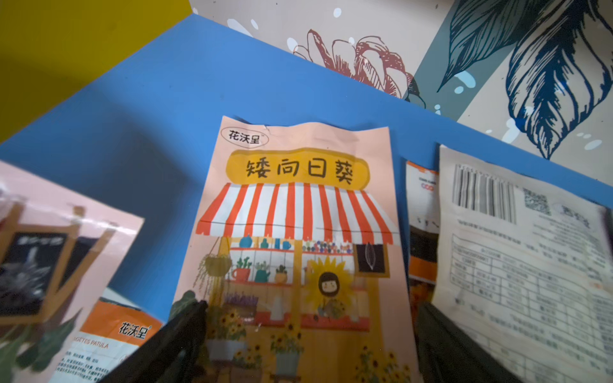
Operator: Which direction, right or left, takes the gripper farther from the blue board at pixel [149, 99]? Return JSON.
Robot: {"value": "right"}
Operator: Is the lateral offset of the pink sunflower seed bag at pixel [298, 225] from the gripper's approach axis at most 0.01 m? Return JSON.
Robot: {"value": false}
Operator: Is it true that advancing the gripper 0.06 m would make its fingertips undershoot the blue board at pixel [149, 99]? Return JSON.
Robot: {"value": true}
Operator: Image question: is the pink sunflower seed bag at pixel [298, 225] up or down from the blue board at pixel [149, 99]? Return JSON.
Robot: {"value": "down"}
